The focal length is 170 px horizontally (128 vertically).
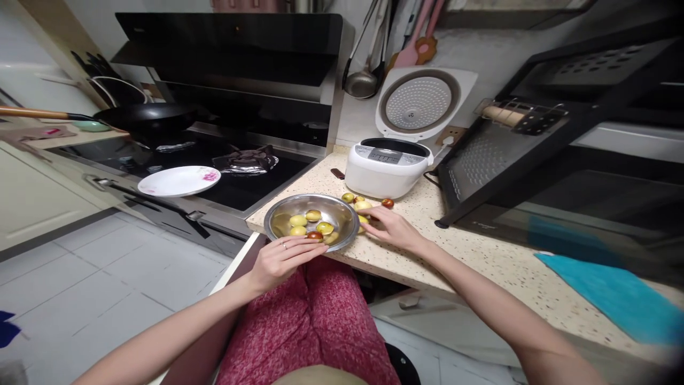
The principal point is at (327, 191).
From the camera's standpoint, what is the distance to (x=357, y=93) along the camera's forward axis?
0.55 m

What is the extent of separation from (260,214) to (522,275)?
61.5 centimetres

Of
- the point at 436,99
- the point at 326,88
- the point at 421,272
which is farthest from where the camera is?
the point at 326,88

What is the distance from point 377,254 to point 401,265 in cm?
5.1

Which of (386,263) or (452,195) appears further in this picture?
(452,195)

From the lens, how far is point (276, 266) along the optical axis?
0.808ft

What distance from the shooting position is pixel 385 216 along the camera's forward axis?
336 mm

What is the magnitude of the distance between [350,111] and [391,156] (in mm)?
412

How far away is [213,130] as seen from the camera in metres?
1.05

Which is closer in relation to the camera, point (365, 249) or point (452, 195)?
point (365, 249)

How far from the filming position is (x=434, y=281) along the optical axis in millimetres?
321

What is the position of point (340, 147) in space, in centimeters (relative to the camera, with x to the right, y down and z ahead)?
(6.5, -28.1, 80.8)

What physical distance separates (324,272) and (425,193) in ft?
1.56

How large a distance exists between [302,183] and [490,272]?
1.789ft

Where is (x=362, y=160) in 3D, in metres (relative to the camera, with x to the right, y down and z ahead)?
(0.088, -0.102, 0.422)

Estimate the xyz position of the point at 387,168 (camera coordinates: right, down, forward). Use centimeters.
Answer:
(14.5, -7.3, 40.3)

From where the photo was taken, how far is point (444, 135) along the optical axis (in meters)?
0.61

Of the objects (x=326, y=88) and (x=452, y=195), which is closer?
(x=452, y=195)

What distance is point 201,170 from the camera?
55.3 centimetres

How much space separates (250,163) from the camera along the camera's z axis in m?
0.62

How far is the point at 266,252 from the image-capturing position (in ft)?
0.90

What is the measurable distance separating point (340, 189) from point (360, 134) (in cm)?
40.4

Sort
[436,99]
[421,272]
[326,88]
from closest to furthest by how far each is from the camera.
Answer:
[421,272], [436,99], [326,88]
